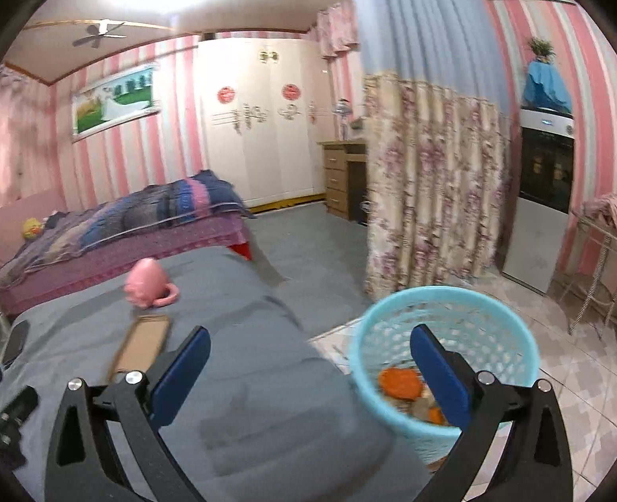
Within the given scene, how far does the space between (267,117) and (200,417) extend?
278.2cm

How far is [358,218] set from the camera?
216.7 cm

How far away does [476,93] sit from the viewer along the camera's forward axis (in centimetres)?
72.7

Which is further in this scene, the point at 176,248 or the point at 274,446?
the point at 176,248

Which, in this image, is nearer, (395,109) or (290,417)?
(290,417)

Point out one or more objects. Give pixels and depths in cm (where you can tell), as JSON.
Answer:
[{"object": "white cabinet", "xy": [542, 201]}, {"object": "light blue mesh basket", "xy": [447, 311]}, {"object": "grey-covered table", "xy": [248, 391], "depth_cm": 22.3}, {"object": "floral curtain", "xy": [431, 184], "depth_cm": 81.0}]

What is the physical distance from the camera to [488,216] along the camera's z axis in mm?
963

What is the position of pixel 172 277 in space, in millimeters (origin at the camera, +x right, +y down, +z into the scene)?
(-281, 53, 448)

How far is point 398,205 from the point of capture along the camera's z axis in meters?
0.804

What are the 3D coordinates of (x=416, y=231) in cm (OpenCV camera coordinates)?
(42.0, -7.7, 88.2)

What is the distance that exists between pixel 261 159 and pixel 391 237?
2122 millimetres

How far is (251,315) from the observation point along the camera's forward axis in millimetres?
336

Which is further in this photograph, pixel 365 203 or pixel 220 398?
pixel 365 203

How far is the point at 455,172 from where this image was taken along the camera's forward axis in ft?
2.743

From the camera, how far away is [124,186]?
7.855 feet

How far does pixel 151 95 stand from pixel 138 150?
0.734 m

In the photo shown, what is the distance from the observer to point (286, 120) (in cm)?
250.5

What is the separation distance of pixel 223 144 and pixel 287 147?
0.736 meters
